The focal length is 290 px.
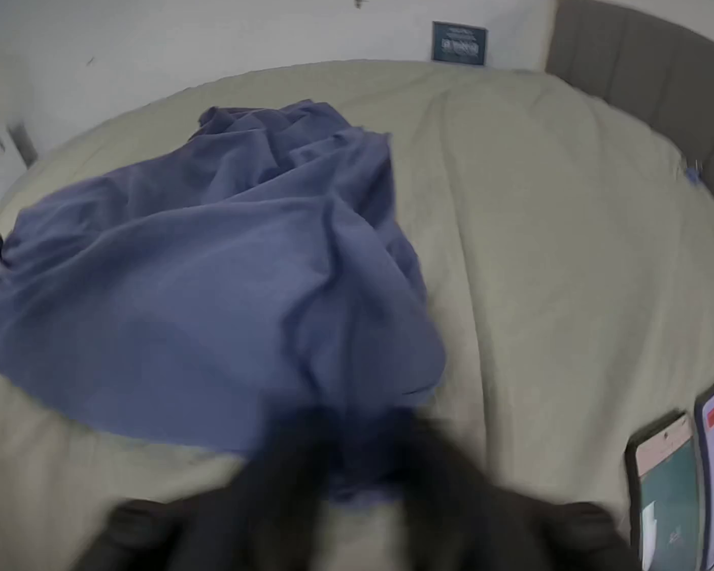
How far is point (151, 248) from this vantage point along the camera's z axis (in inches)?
6.29

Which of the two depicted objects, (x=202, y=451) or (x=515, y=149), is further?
(x=515, y=149)

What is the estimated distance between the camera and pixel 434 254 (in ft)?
0.561

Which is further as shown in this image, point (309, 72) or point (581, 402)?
point (309, 72)

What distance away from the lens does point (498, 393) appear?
122 millimetres

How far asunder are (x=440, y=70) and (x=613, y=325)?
1.937ft

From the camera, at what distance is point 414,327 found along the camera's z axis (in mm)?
132

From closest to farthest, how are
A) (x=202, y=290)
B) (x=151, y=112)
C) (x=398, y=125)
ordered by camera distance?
(x=202, y=290) → (x=398, y=125) → (x=151, y=112)

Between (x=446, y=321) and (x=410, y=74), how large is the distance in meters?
0.523

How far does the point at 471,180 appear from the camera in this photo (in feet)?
0.702

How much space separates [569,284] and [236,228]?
21.4cm

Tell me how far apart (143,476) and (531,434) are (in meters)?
0.196

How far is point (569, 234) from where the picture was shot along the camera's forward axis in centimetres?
17.6

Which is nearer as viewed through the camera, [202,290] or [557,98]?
[202,290]

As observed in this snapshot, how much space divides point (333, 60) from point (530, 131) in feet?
2.305

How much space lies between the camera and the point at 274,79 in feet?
1.670

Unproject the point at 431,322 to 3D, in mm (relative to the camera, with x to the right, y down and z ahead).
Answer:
(36, 18, 138)

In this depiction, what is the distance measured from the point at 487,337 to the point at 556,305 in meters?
0.054

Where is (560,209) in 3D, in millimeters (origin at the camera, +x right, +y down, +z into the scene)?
(165, -63, 192)

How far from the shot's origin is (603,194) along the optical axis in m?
0.202

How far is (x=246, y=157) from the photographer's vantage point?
21.0 cm

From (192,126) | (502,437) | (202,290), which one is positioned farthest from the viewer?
(192,126)

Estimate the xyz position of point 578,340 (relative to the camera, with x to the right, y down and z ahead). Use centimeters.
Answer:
(12.7, 3.1, 13.1)
